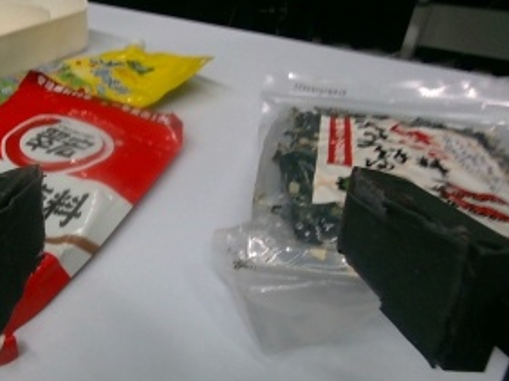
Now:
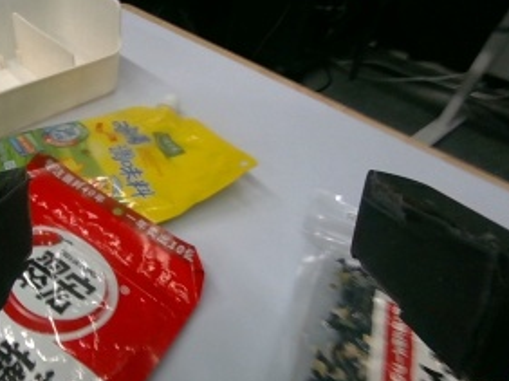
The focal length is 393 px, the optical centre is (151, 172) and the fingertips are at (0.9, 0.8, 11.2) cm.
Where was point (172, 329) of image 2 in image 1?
[162, 161]
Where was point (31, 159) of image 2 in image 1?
[24, 78]
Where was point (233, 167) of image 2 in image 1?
[195, 67]
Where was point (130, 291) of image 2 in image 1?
[123, 143]
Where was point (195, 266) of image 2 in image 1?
[175, 125]
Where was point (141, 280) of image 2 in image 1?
[131, 137]
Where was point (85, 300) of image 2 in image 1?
[87, 149]
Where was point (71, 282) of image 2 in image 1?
[73, 142]
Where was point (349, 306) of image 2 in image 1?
[301, 126]
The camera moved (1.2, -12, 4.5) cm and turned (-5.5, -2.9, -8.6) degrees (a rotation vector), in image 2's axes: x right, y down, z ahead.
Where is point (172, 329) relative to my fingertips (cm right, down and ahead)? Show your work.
Match in image 1: (162, 161)
Lens distortion: small
With the camera's turn undone = (162, 161) rotated by (5.5, 2.9, 8.6) degrees = (186, 126)
Parallax in y = 126 - 329 = -203 px
Pixels from centre = 126 - 172 = -46 px
Depth = (focal length × move down - pixels from centre × move ahead) / parallax = (393 × (-12) - (-46) × 4.5) / (-203) = (-4716 - (-207)) / (-203) = -4509 / (-203) = 22.2 cm
Right of the camera = (x - centre x) × depth / focal length = (172 - 151) × 22.2 / 393 = 1.2 cm
Down from the camera = (y - centre y) × depth / focal length = (329 - 172) × 22.2 / 393 = 8.9 cm
From the fingertips = (right, down, depth) - fingertips = (1.2, 8.9, 22.2) - (0.9, 0.8, 11.2) = (0.3, 8.1, 11.0) cm
Between the fingers? no
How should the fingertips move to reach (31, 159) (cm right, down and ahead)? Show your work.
Match in image 1: (24, 78)
Lens distortion: small
With the camera's turn undone = (24, 78) rotated by (5.5, 2.9, 8.6) degrees = (61, 22)
Parallax in y = 22 - 159 = -137 px
Pixels from centre = 22 - 172 = -150 px
Depth = (focal length × move down - pixels from centre × move ahead) / parallax = (393 × (-12) - (-150) × 4.5) / (-137) = (-4716 - (-675)) / (-137) = -4041 / (-137) = 29.5 cm
Right of the camera = (x - centre x) × depth / focal length = (31 - 151) × 29.5 / 393 = -9.0 cm
Down from the camera = (y - centre y) × depth / focal length = (159 - 172) × 29.5 / 393 = -1.0 cm
From the fingertips = (right, down, depth) - fingertips = (-9.0, -1.0, 29.5) - (0.9, 0.8, 11.2) = (-9.9, -1.8, 18.3) cm
Between the fingers? no
